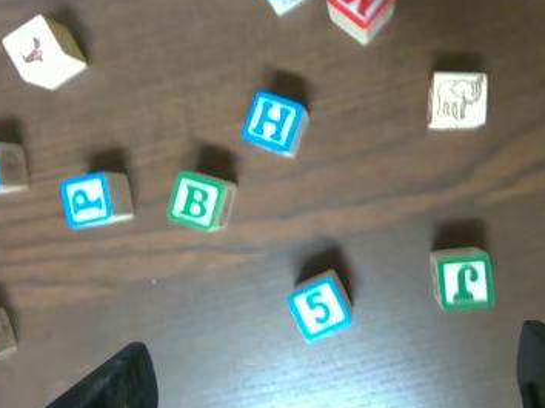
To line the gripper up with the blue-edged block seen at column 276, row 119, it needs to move one inch to the left.
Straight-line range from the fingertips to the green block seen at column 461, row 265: eight inches.
